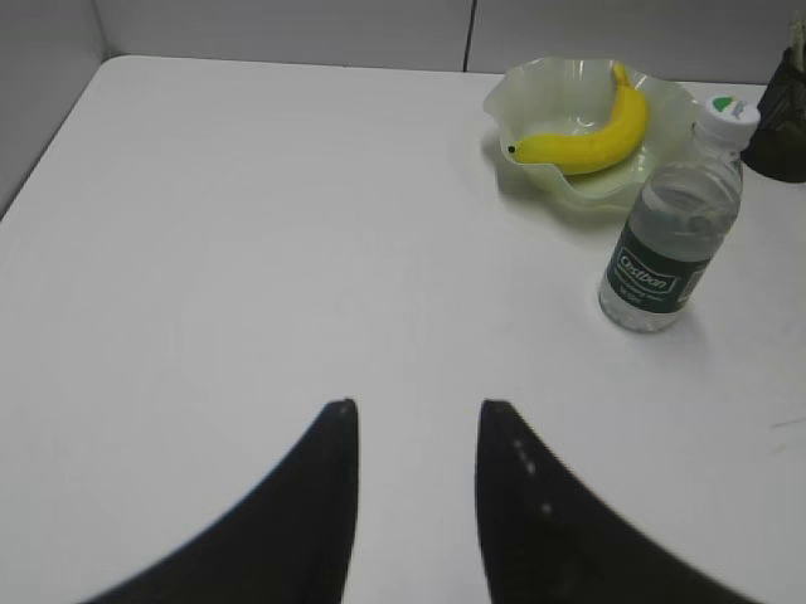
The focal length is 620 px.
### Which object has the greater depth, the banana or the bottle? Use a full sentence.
Comparing the bottle and the banana, the more distant object is the banana.

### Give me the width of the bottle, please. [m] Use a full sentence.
Width-wise, the bottle comes in at 0.058 m.

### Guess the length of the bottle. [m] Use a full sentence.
The longest visible dimension of the bottle is 0.171 m.

